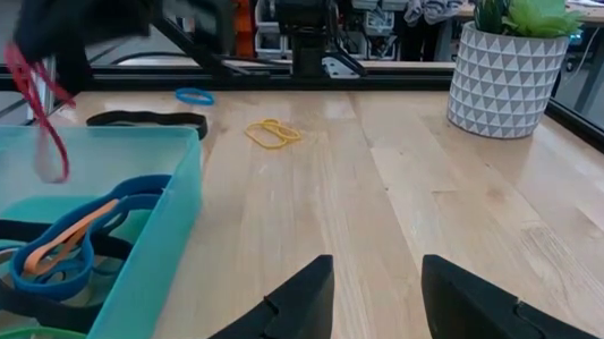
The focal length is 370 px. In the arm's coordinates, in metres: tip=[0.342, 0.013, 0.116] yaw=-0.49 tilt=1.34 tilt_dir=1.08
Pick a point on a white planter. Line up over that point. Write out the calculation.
White planter: pixel (509, 66)
Going straight down, the gripper lands: below the image
Gap right in the image: about 0.187 m
Gap up in the image: about 0.373 m
Image right, in the arm's axes = (cos(yaw), sin(yaw)) = (cos(-0.49), sin(-0.49)) = (0.882, -0.471)
Image up, in the arm's axes = (-sin(yaw), cos(yaw)) = (0.471, 0.882)
Move = gap right * image right + gap up * image up = 0.187 * (0.882, -0.471) + 0.373 * (0.471, 0.882) = (0.341, 0.241) m
New position = tip + move = (0.342, 0.013) + (0.341, 0.241) = (0.683, 0.254) m
Length of the move = sqrt(0.341^2 + 0.241^2) = 0.418 m
Already lined up (within 0.02 m)? 0.418 >= 0.02, so no
